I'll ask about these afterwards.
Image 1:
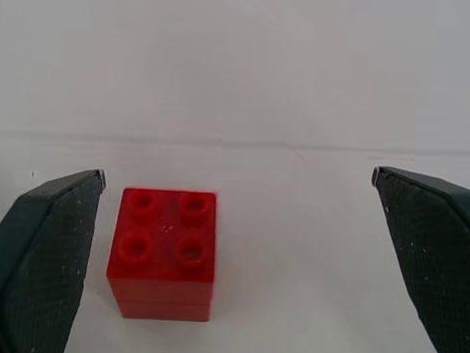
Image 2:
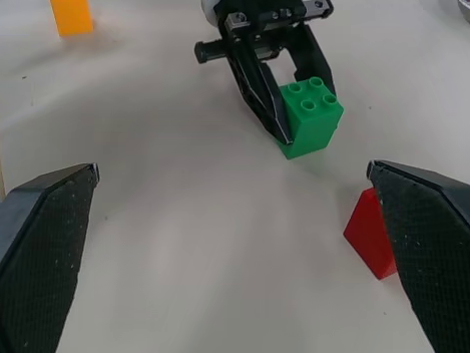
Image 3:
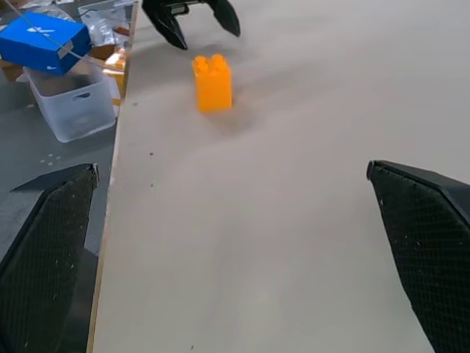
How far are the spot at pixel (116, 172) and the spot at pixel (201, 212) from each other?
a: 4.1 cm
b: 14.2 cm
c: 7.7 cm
c
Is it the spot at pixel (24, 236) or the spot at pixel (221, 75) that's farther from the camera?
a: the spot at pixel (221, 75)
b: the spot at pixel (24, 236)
a
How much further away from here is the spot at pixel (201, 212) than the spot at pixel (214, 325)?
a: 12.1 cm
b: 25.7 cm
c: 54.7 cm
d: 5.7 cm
d
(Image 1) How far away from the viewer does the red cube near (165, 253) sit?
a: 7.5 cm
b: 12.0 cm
b
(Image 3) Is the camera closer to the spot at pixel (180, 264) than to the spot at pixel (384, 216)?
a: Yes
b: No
b
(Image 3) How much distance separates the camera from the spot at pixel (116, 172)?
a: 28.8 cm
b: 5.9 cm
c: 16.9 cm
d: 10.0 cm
a
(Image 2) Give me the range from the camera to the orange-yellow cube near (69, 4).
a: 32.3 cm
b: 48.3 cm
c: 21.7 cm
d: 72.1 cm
a
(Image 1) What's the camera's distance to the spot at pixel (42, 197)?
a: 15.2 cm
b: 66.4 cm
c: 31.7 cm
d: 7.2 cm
d
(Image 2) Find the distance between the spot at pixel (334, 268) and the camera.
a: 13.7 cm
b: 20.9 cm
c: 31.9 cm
b
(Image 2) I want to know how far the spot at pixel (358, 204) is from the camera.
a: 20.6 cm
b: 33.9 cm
a
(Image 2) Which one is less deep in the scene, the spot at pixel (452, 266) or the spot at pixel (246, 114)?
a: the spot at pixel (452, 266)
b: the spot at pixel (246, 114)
a
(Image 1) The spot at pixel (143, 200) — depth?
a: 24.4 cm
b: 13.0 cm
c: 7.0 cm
b
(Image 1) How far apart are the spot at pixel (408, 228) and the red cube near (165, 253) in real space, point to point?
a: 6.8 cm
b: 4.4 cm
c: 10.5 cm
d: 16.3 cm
a
